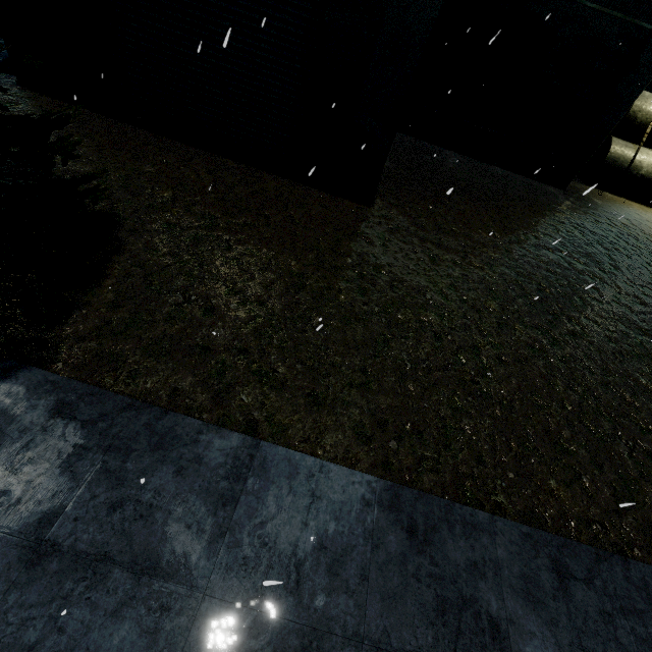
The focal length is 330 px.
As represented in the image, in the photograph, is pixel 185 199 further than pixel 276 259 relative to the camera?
Yes

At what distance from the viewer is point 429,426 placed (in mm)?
4113

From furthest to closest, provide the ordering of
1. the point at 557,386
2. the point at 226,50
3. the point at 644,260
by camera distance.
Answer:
the point at 644,260, the point at 226,50, the point at 557,386

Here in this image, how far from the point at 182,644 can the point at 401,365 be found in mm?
3614

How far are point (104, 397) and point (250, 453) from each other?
154cm

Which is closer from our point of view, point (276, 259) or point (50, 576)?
point (50, 576)

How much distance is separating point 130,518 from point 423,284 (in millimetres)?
5546

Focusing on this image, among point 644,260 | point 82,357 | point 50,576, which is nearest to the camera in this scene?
point 50,576

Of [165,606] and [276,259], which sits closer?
[165,606]

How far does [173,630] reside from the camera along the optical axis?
89.2 inches

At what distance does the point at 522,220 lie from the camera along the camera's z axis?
33.3 feet

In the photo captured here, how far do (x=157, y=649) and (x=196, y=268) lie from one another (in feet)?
14.0

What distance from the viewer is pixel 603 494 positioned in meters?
4.07

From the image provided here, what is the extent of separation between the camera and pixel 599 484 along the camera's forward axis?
4156 millimetres

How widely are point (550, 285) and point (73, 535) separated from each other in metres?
9.15

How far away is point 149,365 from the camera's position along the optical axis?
3730 mm

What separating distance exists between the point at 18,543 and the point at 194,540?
3.95 feet

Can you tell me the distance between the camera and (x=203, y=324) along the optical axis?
432cm

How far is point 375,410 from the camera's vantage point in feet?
13.4

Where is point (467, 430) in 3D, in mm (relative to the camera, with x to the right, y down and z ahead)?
(1824, 1350, 4215)

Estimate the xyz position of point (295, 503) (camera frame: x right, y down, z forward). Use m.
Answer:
(-0.28, 1.63, 3.00)

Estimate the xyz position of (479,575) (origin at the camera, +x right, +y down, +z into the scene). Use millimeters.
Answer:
(1399, 2273, 2975)

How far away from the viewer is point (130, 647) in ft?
7.10
